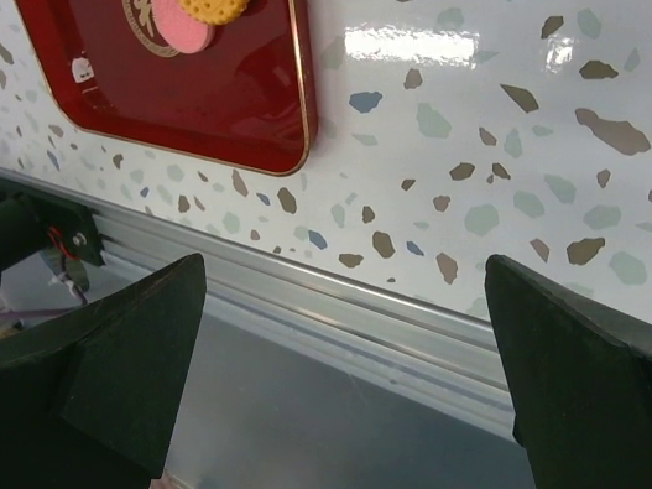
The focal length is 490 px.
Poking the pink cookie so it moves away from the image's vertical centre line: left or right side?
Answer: Right.
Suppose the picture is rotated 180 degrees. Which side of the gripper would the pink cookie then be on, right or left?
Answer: Right.
